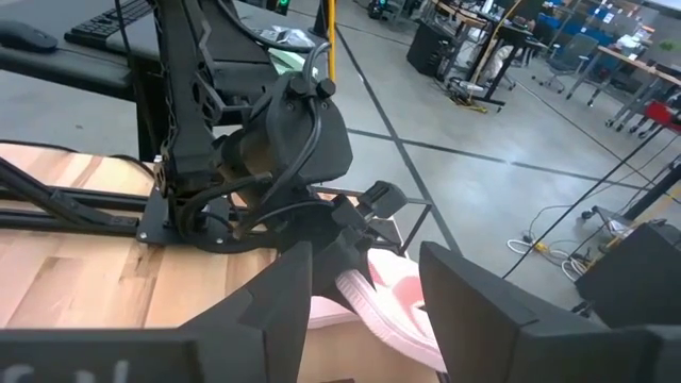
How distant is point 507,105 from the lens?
4.733m

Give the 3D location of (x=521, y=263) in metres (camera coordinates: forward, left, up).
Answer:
(2.189, -1.165, -0.445)

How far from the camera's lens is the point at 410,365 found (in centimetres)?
48.3

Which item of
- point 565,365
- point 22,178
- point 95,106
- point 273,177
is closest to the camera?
point 565,365

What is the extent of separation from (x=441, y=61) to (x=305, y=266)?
507.0cm

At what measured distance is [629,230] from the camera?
2522 mm

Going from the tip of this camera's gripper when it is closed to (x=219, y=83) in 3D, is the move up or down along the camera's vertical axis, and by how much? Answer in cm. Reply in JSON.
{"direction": "up", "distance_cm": 11.2}

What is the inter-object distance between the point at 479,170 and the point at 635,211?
1.234 metres

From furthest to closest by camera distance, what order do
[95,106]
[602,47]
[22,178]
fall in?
1. [602,47]
2. [95,106]
3. [22,178]

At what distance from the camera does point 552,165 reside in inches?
143.10

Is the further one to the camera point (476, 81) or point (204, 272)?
point (476, 81)

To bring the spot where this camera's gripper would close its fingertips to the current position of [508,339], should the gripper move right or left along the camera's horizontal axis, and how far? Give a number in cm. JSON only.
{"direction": "right", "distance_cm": 2.0}

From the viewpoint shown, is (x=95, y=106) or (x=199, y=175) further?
(x=95, y=106)

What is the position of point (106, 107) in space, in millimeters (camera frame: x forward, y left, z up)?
(2248, 1526, 563)

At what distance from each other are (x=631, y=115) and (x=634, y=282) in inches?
171.56

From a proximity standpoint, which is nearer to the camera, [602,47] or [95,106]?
[95,106]

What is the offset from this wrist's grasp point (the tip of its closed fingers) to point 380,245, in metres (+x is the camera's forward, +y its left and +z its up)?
(0.530, -0.066, -0.077)

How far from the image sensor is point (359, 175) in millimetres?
2455

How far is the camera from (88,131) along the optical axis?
2.028m

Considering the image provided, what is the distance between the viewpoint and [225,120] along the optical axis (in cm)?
28.3

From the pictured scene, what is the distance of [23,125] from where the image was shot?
6.274 ft

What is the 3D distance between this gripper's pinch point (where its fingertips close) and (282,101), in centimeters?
16.1

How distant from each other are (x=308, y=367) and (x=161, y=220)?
30.7cm

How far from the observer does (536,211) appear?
9.127 ft

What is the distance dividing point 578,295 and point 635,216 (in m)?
1.201

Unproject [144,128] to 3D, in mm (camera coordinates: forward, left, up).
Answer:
(809, 460, 154)

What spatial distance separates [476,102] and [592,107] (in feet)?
8.867
